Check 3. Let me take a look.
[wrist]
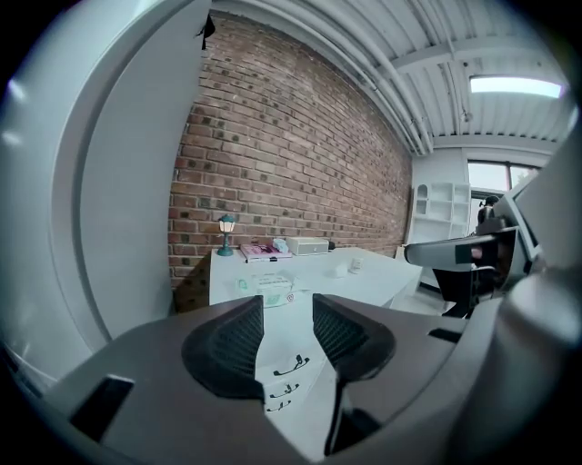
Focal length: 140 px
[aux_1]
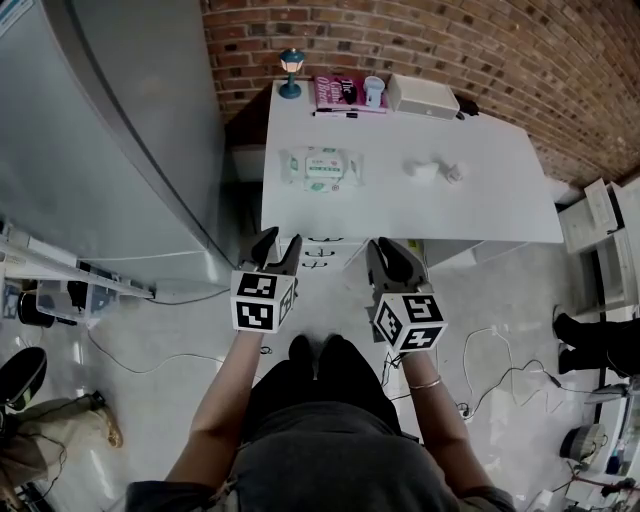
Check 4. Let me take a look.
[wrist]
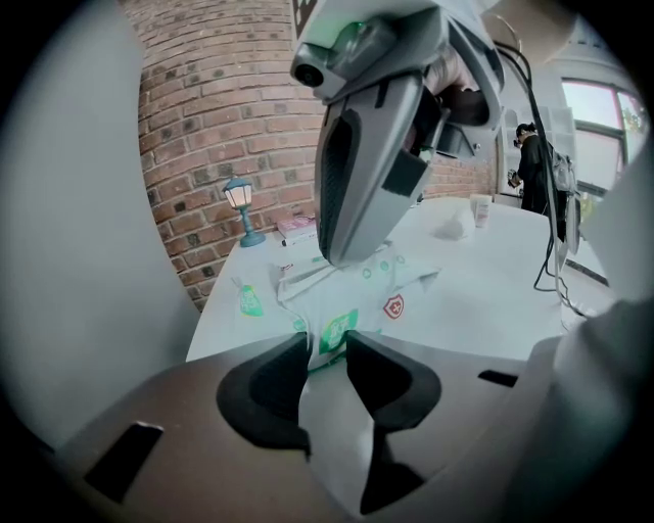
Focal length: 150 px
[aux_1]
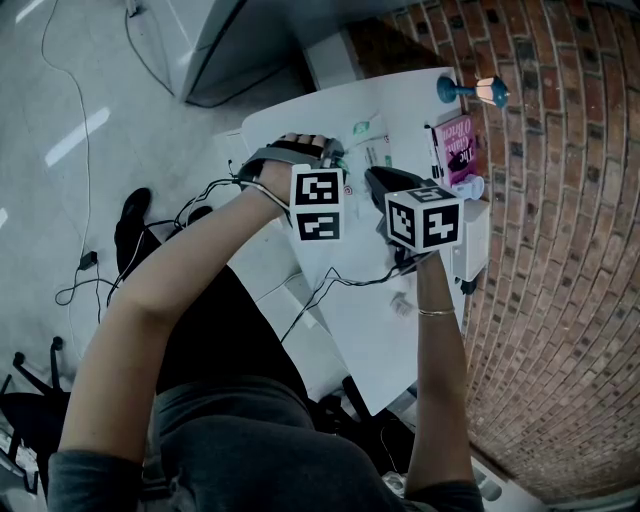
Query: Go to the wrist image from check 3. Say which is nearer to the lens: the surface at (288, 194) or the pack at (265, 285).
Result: The pack at (265, 285)
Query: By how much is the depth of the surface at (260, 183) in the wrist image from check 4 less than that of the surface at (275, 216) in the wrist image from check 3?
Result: 36.2 cm
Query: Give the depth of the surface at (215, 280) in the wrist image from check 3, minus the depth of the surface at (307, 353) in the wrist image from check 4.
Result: 27.2 cm
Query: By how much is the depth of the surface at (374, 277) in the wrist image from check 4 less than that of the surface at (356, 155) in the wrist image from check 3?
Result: 98.3 cm
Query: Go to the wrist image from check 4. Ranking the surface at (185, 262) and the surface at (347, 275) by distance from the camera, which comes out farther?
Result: The surface at (185, 262)
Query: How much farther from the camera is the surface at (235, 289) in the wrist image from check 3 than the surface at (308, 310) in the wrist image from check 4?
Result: 21.5 cm
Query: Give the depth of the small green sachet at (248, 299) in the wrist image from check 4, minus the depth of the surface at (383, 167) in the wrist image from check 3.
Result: -129.1 cm
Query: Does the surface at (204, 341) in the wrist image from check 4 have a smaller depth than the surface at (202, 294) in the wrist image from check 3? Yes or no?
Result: Yes
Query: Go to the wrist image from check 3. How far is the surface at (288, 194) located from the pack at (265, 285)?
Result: 60.8 cm
